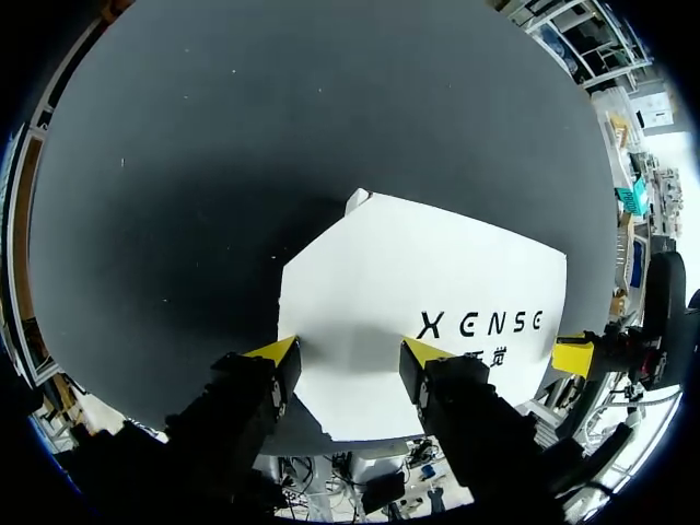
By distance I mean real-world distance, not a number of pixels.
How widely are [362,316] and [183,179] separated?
0.14 meters

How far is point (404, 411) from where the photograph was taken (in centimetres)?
11.3

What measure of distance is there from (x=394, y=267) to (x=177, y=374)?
176 millimetres

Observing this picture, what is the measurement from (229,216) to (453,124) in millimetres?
181

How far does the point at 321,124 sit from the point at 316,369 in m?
0.15

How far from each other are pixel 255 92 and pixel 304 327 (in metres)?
0.16

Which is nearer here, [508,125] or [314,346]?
[314,346]

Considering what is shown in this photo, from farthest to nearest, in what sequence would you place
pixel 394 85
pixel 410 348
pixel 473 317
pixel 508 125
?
pixel 508 125 > pixel 394 85 > pixel 473 317 > pixel 410 348

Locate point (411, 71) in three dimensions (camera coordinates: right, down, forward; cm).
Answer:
(5.0, -15.7, 14.4)

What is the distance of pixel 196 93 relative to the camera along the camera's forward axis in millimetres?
112

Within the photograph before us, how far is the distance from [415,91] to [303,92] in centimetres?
8.7

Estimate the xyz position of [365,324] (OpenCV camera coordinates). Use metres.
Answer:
(0.007, 0.032, 0.106)

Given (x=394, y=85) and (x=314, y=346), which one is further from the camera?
(x=394, y=85)

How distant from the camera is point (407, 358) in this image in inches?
3.73

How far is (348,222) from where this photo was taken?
104 mm

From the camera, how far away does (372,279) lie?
106 mm

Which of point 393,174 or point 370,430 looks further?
point 393,174

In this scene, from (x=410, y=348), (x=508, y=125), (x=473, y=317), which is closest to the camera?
(x=410, y=348)

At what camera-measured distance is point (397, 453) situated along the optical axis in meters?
0.17

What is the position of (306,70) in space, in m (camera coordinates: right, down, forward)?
(-0.034, -0.139, 0.128)

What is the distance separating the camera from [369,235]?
105mm

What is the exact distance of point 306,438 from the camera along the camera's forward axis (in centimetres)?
14.6

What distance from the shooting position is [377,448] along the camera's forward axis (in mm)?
161
